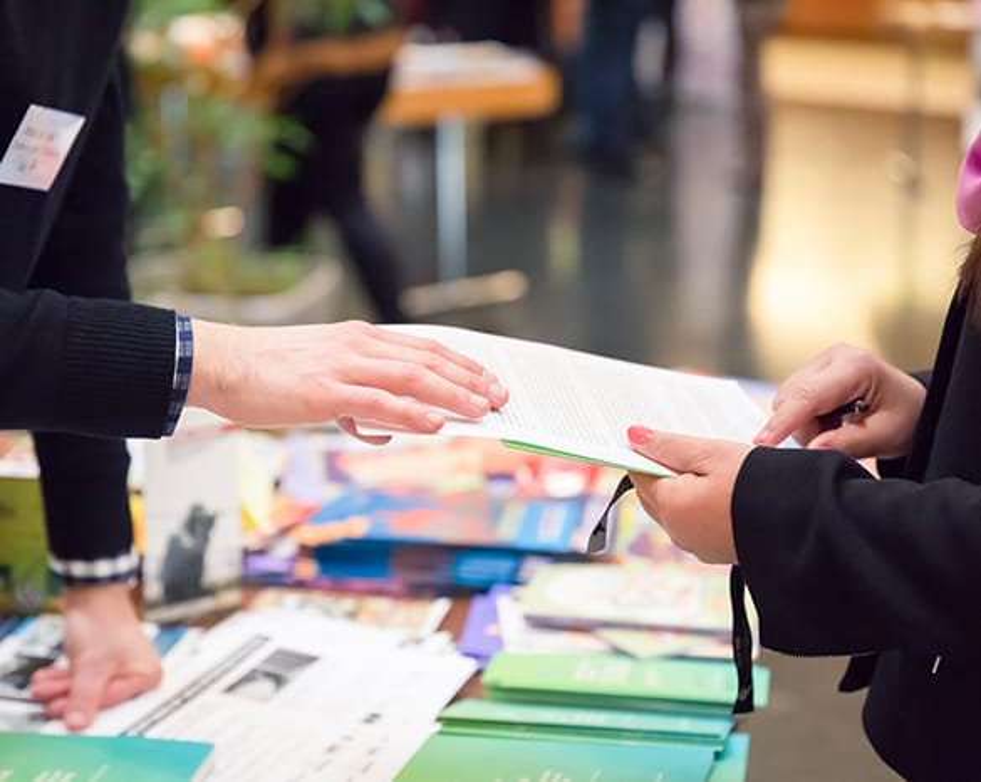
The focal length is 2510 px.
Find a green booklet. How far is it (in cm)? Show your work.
Position in the image: (581, 724)
Opposite edges: (440, 717), (728, 730)
Apparent span = √((728 − 440)² + (730 − 717)²) = 288 px
Physical span ≈ 19.0 cm
Depth = focal length × physical span ÷ apparent span = 2510 × 19.0 ÷ 288 = 165.6 cm
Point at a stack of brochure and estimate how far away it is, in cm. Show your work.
Position in the image: (423, 512)
Opposite edges: (249, 536), (604, 502)
Apparent span = √((604 − 249)² + (536 − 502)²) = 357 px
Physical span ≈ 28.1 cm
Depth = focal length × physical span ÷ apparent span = 2510 × 28.1 ÷ 357 = 197.6 cm
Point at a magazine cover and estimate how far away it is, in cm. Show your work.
Position in the image: (192, 521)
Opposite edges: (186, 616), (198, 411)
Apparent span = √((198 − 186)² + (616 − 411)²) = 205 px
Physical span ≈ 15.0 cm
Depth = focal length × physical span ÷ apparent span = 2510 × 15.0 ÷ 205 = 183.7 cm
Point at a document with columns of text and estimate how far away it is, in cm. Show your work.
Position in the image: (591, 401)
Opposite edges: (386, 328), (762, 425)
Apparent span = √((762 − 386)² + (425 − 328)²) = 388 px
Physical span ≈ 24.6 cm
Depth = focal length × physical span ÷ apparent span = 2510 × 24.6 ÷ 388 = 159.1 cm
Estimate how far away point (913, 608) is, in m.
1.405
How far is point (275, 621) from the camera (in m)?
1.829
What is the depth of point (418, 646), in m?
1.788
